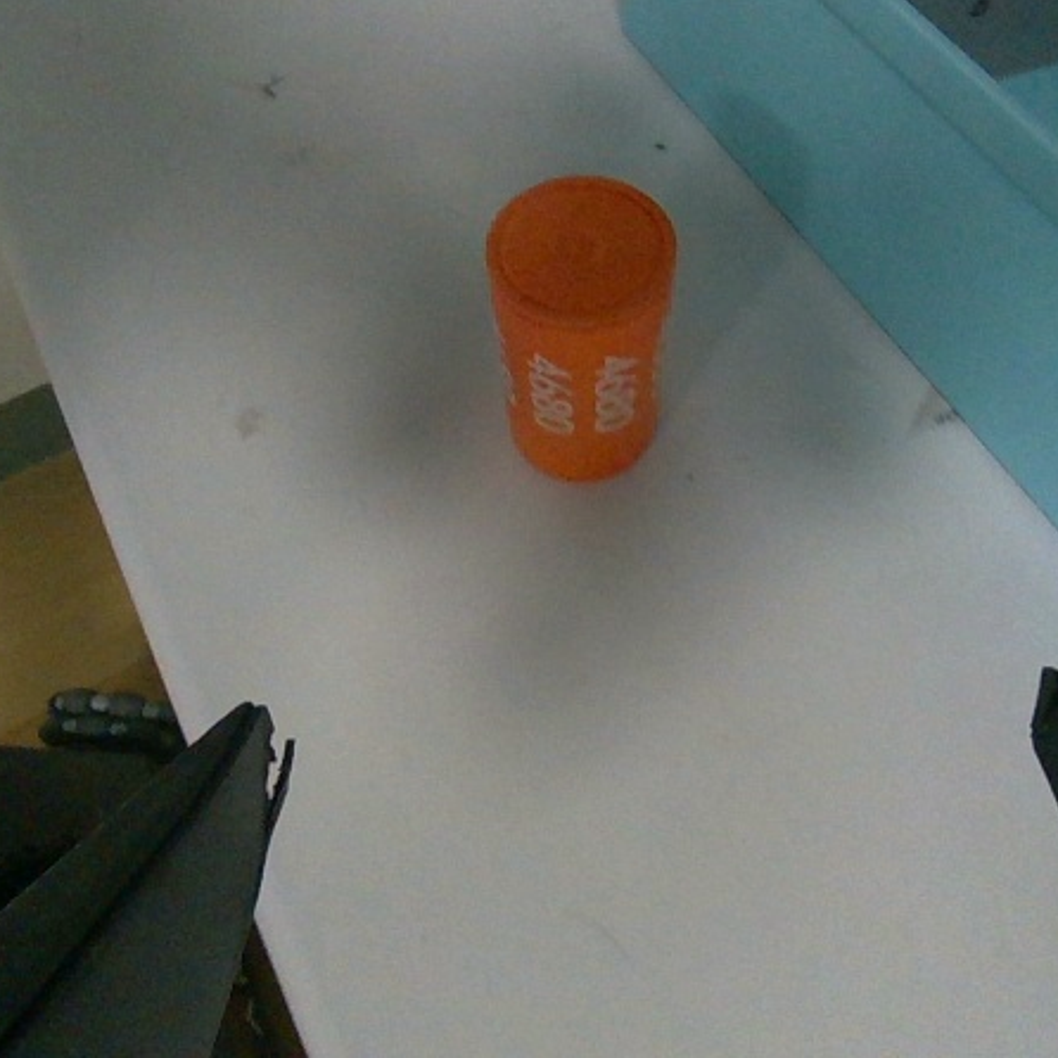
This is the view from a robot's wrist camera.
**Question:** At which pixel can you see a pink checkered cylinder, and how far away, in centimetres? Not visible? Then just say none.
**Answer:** none

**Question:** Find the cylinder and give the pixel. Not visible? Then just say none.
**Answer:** (584, 328)

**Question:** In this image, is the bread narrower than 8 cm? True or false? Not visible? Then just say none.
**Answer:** none

